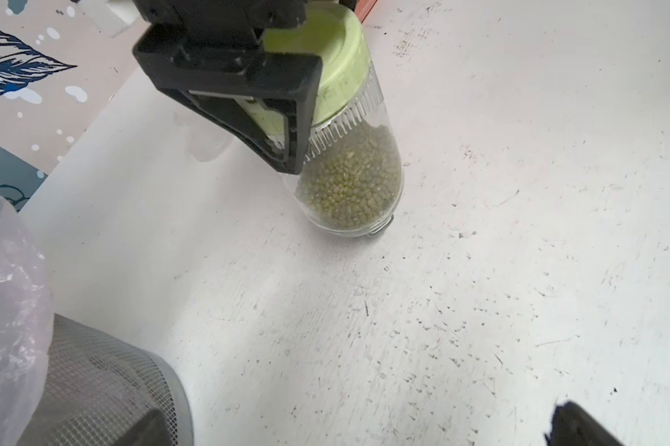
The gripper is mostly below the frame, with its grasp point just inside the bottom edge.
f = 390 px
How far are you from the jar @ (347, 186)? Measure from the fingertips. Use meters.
0.160 m away.
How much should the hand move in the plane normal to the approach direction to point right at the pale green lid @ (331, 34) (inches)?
Move 0.5 in left and 2.9 in up.
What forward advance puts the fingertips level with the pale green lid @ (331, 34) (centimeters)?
Around 15.3 cm forward.
